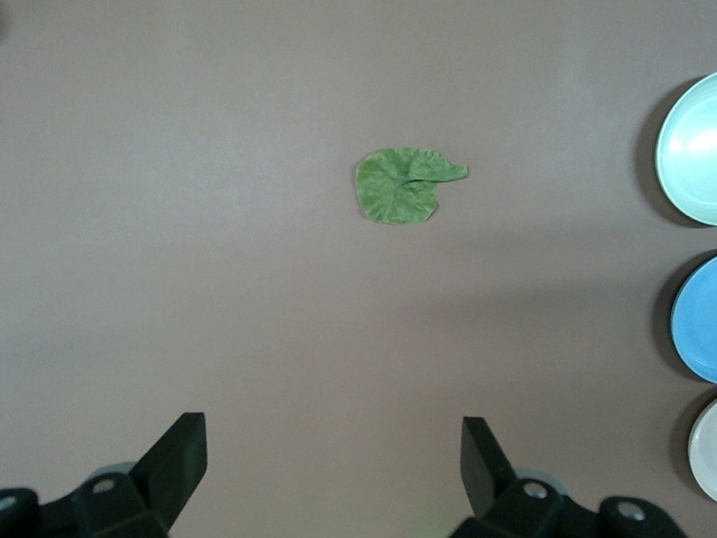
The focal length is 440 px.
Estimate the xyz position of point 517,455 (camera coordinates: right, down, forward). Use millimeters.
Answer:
(234, 275, 653)

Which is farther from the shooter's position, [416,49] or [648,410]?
[648,410]

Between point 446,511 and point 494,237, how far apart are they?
429 millimetres

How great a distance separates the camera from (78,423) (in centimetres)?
66.8

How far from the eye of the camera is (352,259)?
0.615 m

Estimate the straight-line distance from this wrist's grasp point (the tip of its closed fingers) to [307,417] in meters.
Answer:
0.518

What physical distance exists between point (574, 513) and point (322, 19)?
615 millimetres

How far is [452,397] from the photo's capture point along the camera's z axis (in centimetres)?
64.1

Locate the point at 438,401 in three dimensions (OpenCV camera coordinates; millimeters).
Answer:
(114, 190, 643)

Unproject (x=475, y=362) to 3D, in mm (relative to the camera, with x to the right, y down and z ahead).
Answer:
(166, 129, 633)

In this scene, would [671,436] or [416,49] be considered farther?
[671,436]

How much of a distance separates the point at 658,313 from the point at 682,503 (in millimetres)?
305

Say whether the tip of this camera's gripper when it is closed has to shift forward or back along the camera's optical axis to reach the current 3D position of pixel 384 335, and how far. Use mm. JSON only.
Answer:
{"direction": "forward", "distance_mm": 466}

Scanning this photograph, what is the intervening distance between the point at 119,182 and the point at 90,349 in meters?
0.255

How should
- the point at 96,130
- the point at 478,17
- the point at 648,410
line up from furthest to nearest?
the point at 648,410 → the point at 96,130 → the point at 478,17

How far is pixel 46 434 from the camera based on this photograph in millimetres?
673

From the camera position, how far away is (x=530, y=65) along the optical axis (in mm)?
567

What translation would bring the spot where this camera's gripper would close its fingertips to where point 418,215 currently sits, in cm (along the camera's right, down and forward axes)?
(8.8, -14.2, 43.5)

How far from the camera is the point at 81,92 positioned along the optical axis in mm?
590

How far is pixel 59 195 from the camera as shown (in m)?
0.613

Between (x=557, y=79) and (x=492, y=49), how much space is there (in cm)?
9.4

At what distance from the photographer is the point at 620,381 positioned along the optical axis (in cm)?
63.1

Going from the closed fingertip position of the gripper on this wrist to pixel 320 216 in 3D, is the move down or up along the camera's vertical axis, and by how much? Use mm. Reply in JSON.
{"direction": "up", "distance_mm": 142}

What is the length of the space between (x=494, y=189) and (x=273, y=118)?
316 millimetres

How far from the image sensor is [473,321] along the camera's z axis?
0.623 metres

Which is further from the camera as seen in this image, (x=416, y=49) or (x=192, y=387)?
(x=192, y=387)

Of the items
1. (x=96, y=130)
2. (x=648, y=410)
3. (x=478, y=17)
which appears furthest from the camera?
(x=648, y=410)
